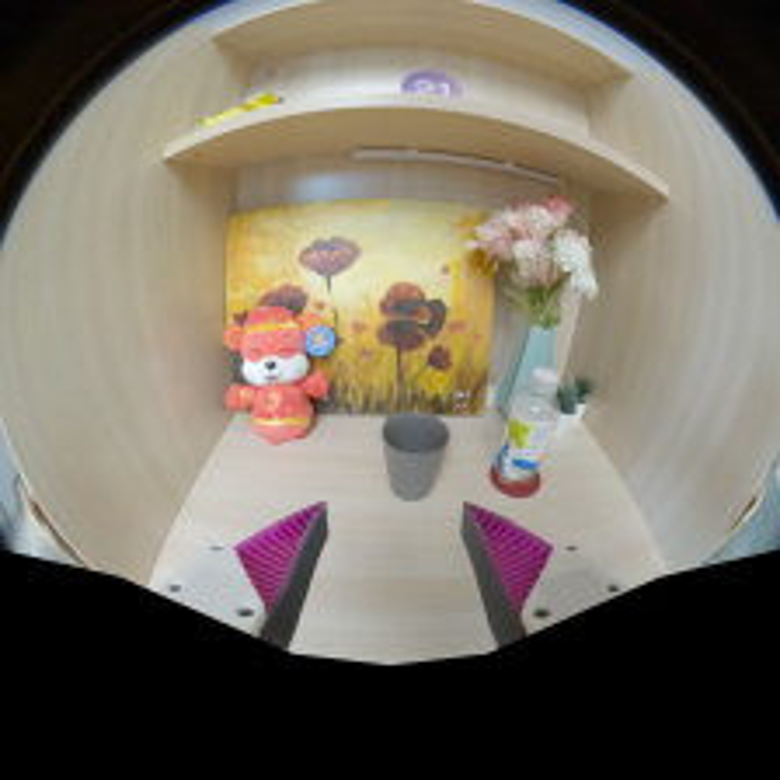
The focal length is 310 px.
[request] If the yellow flower poster shifted slightly left in the frame, would the horizontal distance between the yellow flower poster and the tall bluish vase shrink?
[reply] No
[request] Someone behind the camera is looking at the tall bluish vase. Which way should they turn their head to see the grey cup, left or right?
[reply] Left
[request] Does the bottle located at 531,412 come before or after the image centre in a right-to-left scan?
[reply] Before
[request] If the yellow flower poster tows the bottle located at 531,412 behind it, which way is the pair heading in the image, right or left?
[reply] Left
